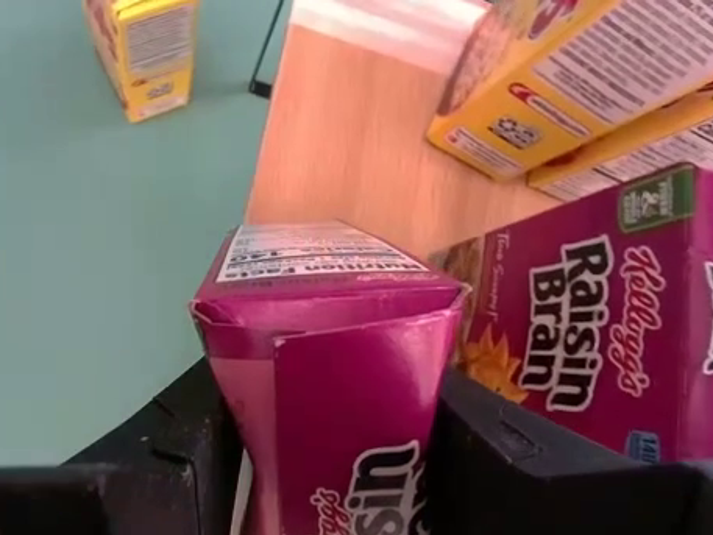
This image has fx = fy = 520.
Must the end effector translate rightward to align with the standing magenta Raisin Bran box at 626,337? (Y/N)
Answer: Y
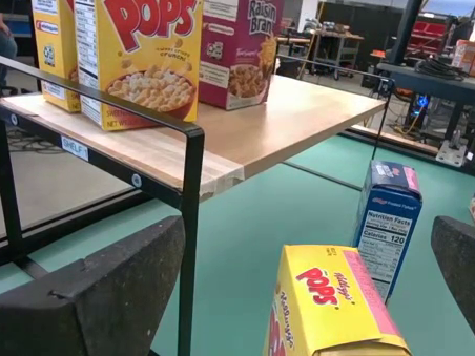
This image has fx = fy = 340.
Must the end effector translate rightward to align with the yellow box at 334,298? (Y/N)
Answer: Y
